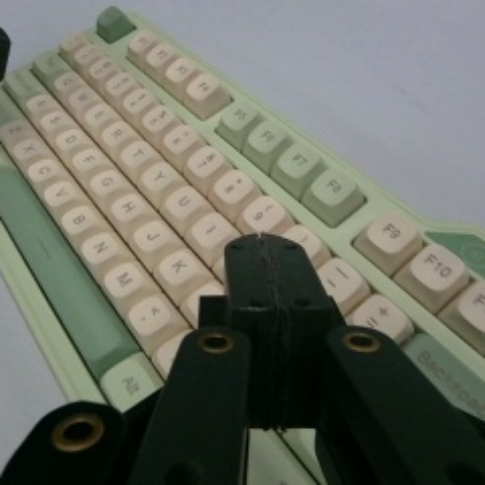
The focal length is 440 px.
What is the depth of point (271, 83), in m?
0.269
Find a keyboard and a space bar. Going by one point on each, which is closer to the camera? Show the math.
Keyboard: pixel (122, 160), depth ~ 20.1 cm
Space bar: pixel (104, 342), depth ~ 15.3 cm
Compare the depths: 15.3 < 20.1
Closer to the camera: space bar
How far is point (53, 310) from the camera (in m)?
0.169
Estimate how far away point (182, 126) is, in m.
0.201
